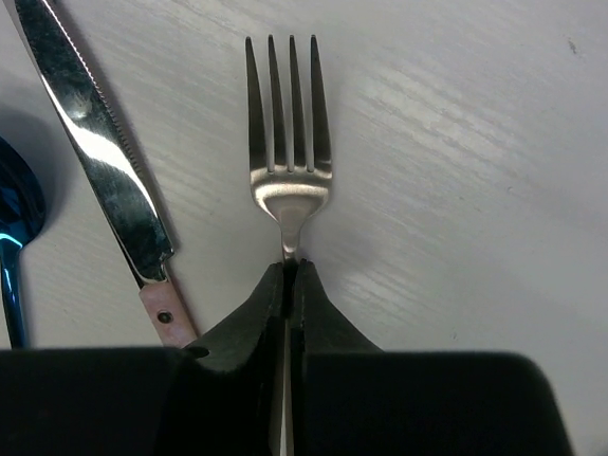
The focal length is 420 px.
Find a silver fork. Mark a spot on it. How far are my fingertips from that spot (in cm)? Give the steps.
Where the fingertips would meet: pixel (294, 270), depth: about 14.9 cm
Silver fork: pixel (291, 193), depth: about 13.5 cm
Ahead = object depth - fingertip depth = 13.5 - 14.9 = -1.4 cm
Right of the fingertips: about 0.0 cm
Down from the fingertips: about -2.7 cm
Straight-line distance = sqrt(ahead^2 + right^2 + down^2) = sqrt((-1.4)^2 + 0.0^2 + (-2.7)^2) = 3.0 cm
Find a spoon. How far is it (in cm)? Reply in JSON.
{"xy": [6, 205], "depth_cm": 12.8}
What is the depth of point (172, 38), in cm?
12.2
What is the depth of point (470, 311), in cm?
15.9
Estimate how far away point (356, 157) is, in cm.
13.6
